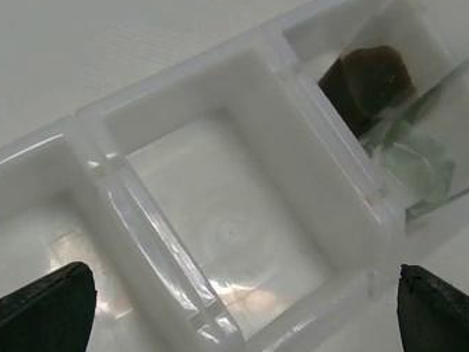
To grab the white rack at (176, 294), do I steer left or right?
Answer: From the hand's current position, the white rack at (176, 294) is to the left.
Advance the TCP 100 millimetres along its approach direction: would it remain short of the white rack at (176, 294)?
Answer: nope
